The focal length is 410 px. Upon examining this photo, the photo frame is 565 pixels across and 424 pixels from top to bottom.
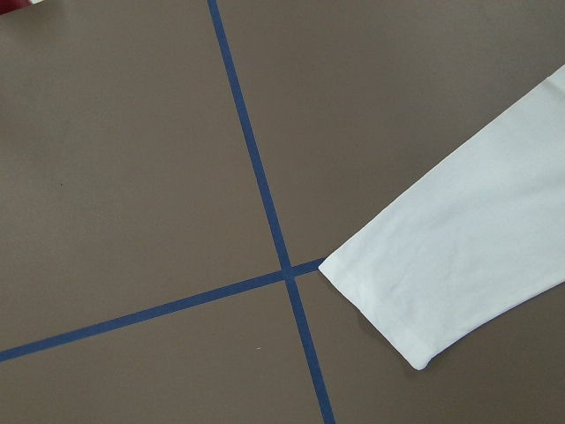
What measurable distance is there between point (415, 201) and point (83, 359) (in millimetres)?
356

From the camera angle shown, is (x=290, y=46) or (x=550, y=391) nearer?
(x=550, y=391)

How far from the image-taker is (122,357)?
1.292 feet

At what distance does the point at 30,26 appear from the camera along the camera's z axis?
0.489 m

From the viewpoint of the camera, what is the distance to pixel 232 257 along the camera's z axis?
1.328ft

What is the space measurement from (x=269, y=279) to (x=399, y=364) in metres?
0.141

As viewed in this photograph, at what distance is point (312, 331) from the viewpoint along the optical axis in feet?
1.256

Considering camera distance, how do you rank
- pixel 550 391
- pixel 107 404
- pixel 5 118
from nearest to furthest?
pixel 550 391 → pixel 107 404 → pixel 5 118

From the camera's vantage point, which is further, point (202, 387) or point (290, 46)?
point (290, 46)

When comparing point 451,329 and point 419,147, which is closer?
point 451,329

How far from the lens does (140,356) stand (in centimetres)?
39.2

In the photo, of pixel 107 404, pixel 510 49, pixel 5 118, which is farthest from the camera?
pixel 5 118

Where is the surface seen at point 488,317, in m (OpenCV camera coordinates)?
(0.186, 0.093, 0.370)

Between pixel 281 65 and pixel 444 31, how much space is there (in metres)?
0.177

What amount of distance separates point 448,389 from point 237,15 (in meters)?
0.441

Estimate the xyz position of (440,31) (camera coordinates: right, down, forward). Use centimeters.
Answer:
(16.8, -19.5, 43.7)

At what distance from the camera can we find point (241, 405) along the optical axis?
14.76 inches

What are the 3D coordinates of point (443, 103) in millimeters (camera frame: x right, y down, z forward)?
(164, -113, 419)

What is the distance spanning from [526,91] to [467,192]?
0.410 feet

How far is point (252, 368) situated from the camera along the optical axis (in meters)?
0.381

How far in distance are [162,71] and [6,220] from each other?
232 mm

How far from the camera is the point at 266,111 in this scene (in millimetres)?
436

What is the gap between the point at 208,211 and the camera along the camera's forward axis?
0.417 meters
